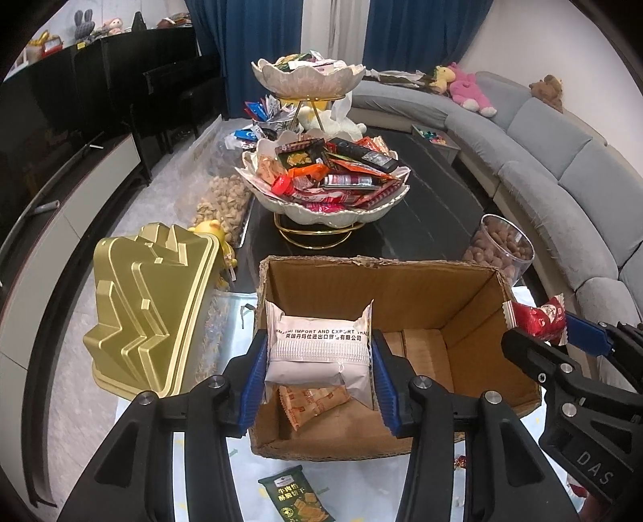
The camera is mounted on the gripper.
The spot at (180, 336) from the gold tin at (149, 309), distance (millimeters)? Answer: Straight line: 39 mm.
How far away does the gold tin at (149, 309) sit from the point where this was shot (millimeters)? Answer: About 173 mm from the camera.
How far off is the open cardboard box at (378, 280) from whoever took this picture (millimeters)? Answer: It's roughly 216 mm from the lens.
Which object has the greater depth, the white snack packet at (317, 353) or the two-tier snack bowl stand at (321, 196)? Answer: It's the two-tier snack bowl stand.
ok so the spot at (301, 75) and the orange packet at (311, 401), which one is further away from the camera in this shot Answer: Probably the spot at (301, 75).
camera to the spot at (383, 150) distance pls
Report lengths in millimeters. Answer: Around 407 mm.
